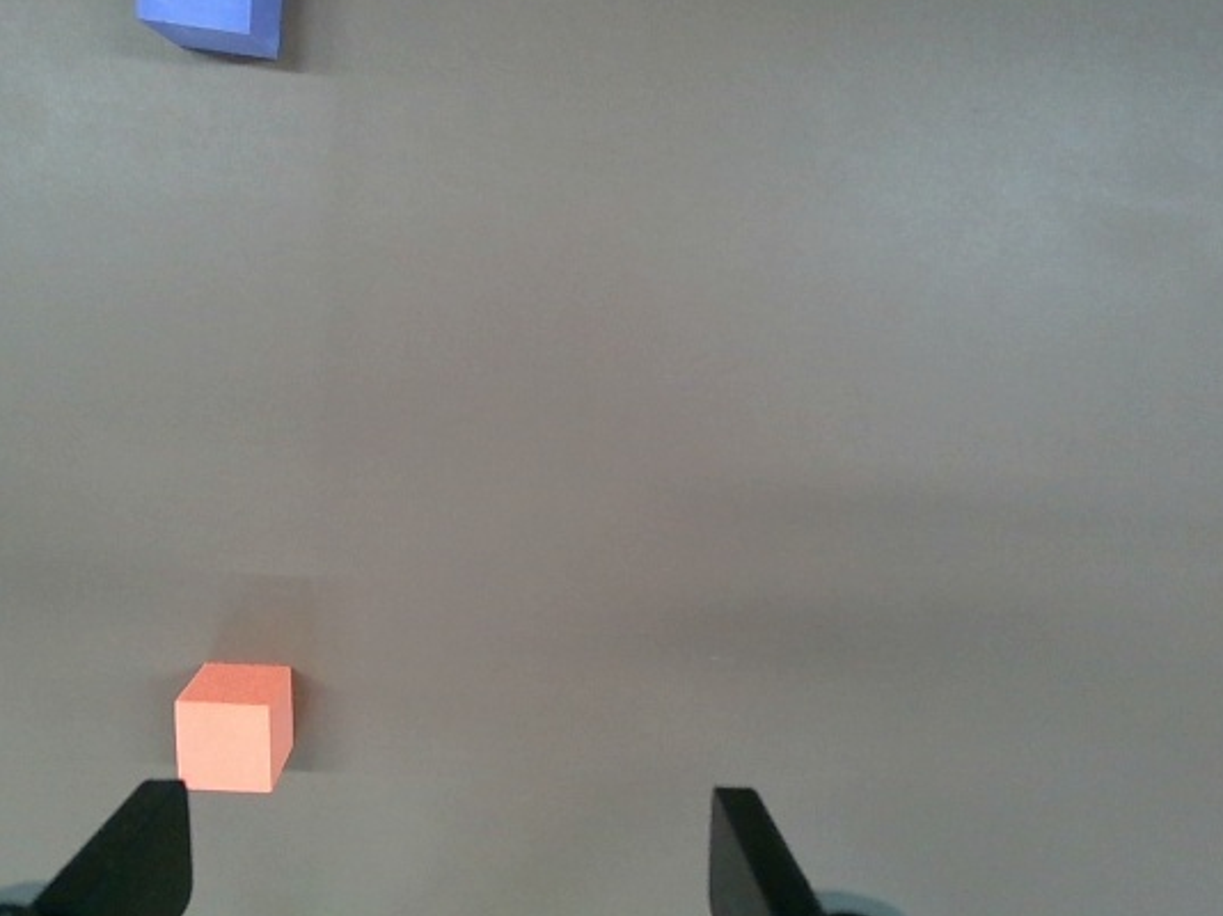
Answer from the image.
i wonder if the orange cube at (232, 711) is wider than 20 cm
Yes or no?
=> No
the depth at the orange cube at (232, 711) (cm)?
=> 56 cm
